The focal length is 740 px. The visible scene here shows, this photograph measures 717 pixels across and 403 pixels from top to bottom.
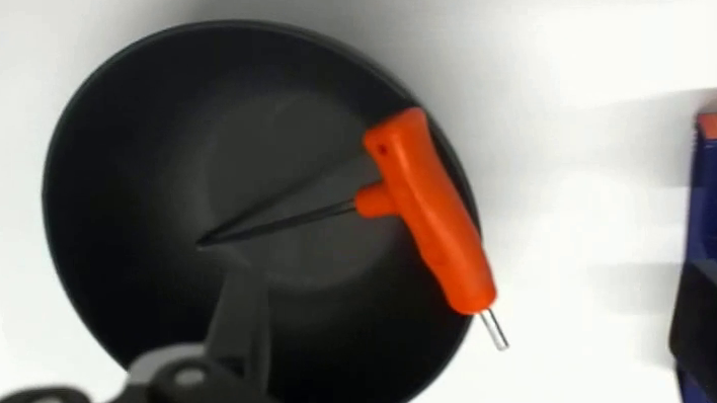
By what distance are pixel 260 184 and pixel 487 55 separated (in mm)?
114

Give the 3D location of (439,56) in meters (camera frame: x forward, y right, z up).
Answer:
(0.323, 0.034, 0.061)

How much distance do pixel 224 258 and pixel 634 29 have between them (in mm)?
204

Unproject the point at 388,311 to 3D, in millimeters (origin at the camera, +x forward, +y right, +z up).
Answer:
(324, 13, -48)

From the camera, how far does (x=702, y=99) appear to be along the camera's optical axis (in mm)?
299

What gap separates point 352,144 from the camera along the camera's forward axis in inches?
12.55

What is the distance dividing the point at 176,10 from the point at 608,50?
0.184 m

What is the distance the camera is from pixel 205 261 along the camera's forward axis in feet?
1.151

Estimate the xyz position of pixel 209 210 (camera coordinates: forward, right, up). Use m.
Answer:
(0.349, -0.070, -0.004)

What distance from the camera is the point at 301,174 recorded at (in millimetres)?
332

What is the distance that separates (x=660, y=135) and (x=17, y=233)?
317 millimetres

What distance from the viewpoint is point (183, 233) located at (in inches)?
13.72

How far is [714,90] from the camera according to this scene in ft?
0.972

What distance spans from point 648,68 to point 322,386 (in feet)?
0.623

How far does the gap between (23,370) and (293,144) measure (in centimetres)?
22.5

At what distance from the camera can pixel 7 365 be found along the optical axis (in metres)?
0.425

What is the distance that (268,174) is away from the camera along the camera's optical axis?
0.336 metres

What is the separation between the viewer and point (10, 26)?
358 millimetres
